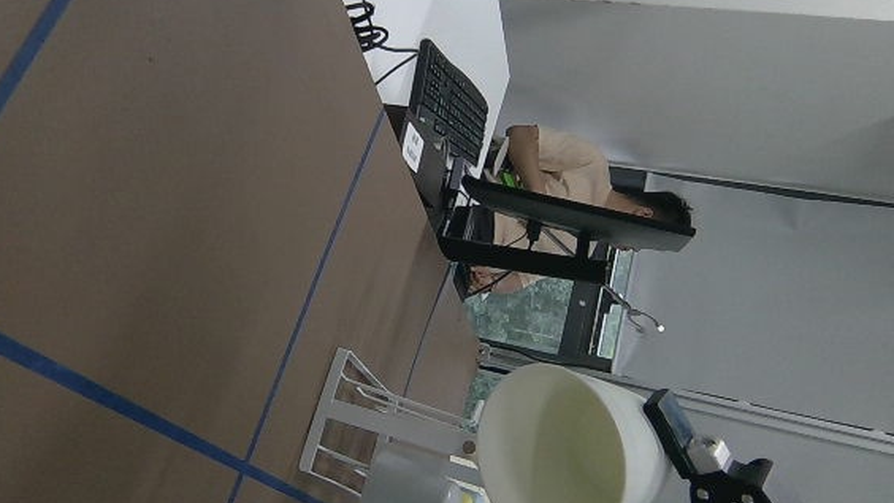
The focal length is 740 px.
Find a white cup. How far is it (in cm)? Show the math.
Location: (539, 418)
Opposite edges: (483, 487), (646, 419)
Apparent size = sqrt((646 - 483)**2 + (487 - 419)**2) = 177 px
Actual size ~ 9.7 cm
Depth = focal length * actual size / apparent size = 740 * 9.7 / 177 = 40.6 cm
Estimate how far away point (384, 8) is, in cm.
103.8
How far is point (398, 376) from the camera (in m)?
1.023
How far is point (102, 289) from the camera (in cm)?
44.8
